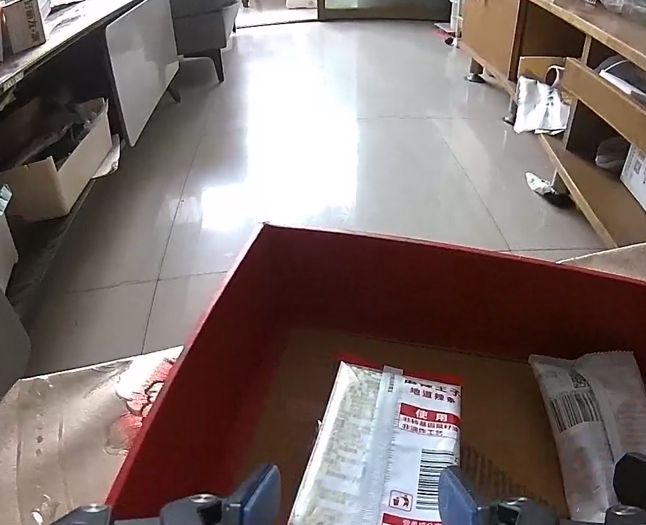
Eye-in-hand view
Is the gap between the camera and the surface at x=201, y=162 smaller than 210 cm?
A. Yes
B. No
A
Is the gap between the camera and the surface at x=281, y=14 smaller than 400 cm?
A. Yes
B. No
A
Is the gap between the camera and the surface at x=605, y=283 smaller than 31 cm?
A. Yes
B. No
A
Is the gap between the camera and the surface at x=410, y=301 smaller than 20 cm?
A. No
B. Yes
A
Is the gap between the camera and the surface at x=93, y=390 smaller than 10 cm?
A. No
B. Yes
A
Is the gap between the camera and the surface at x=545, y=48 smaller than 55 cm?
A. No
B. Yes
A
